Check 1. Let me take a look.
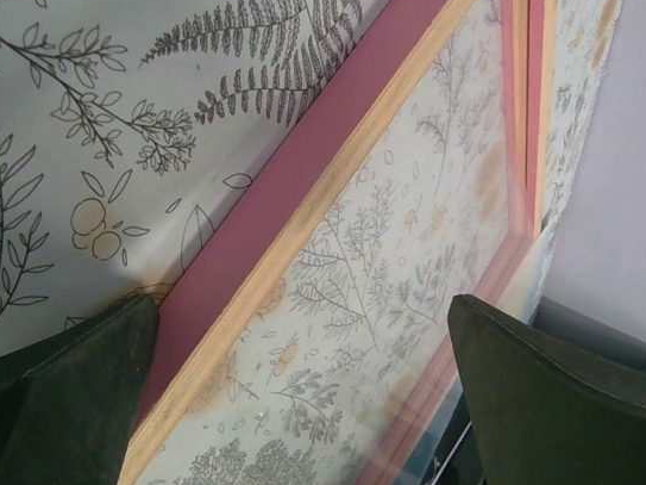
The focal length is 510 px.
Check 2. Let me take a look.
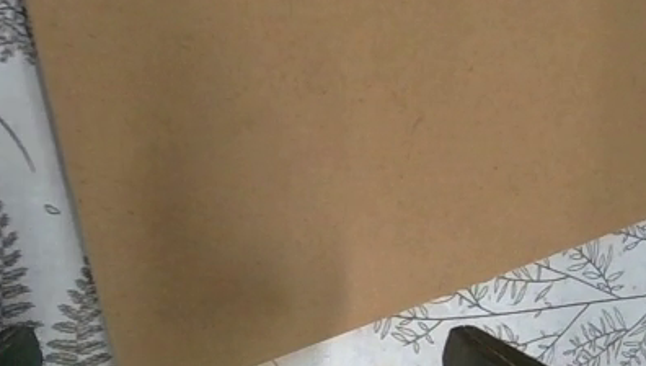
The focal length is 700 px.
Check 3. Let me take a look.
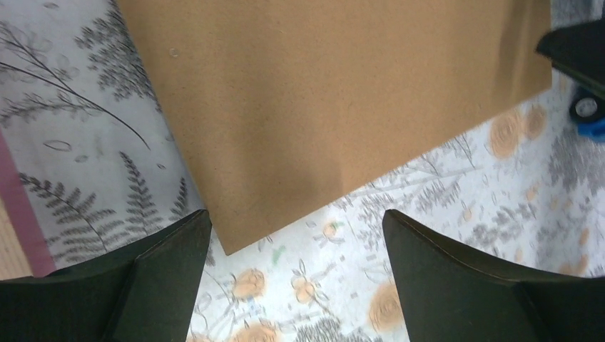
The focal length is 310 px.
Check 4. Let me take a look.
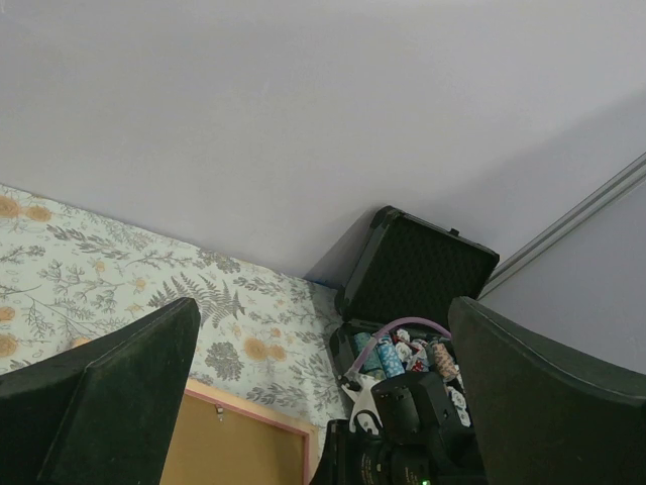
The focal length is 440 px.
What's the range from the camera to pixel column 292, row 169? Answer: About 665 mm.
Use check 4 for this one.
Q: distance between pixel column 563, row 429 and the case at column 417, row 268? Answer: About 725 mm.
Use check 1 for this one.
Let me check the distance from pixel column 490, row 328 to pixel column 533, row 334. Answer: About 11 mm.
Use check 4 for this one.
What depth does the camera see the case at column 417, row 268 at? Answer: About 789 mm.
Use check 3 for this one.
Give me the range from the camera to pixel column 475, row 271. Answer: About 73 mm.
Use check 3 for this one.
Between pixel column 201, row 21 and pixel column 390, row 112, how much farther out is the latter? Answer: About 58 mm.
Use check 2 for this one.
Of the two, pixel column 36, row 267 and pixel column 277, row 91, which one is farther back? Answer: Pixel column 277, row 91.
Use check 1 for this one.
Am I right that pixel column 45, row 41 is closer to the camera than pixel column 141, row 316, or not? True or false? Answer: True.
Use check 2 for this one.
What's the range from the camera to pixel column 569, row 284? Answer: About 234 mm.
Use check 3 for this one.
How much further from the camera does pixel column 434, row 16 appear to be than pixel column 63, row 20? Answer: About 78 mm.
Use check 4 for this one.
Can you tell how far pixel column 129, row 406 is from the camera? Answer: About 97 mm.
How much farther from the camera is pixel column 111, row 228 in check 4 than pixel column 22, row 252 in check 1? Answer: 532 mm.
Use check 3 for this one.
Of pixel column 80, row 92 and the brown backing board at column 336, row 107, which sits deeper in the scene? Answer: The brown backing board at column 336, row 107.
